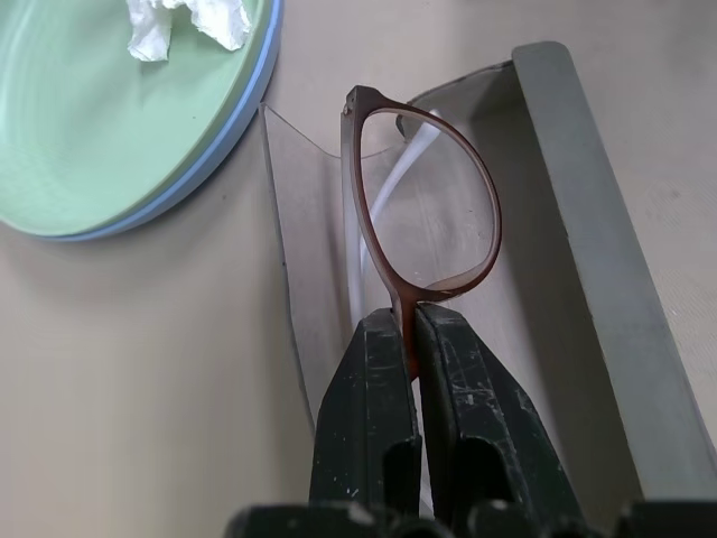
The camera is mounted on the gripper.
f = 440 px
How much distance lies between pixel (629,278) and pixel (699,417), point to point?
1. 0.022m
2. 0.013m
3. 0.036m

3.

Estimate, in the real 3D scene, the distance from pixel (152,131) to pixel (314,26).
1. 0.087m
2. 0.043m

1.

Depth check: which is nearer the camera, pixel (287,18) or pixel (629,278)?
1. pixel (629,278)
2. pixel (287,18)

1.

I need the depth offset of pixel (247,211) relative to pixel (545,98), please.
1. 0.133m
2. 0.063m

2.

Of pixel (699,417) and pixel (152,131), which sits deeper in the scene?
1. pixel (152,131)
2. pixel (699,417)

1.

distance camera pixel (314,26)
1. 0.047m
2. 0.191m
3. 0.095m

2.

